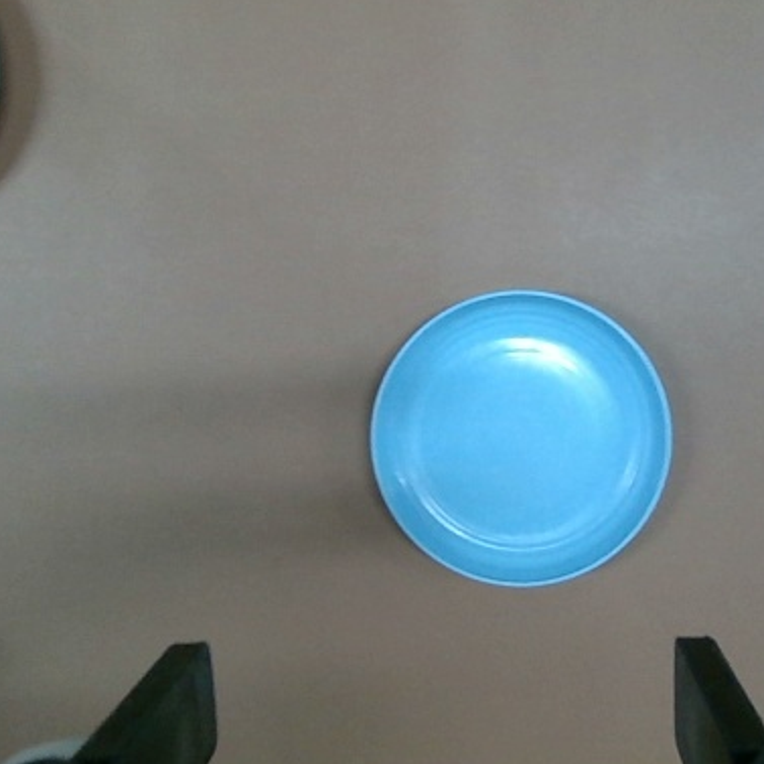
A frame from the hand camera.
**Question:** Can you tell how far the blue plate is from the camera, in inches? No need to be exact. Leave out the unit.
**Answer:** 21

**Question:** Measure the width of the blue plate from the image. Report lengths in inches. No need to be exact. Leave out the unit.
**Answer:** 8

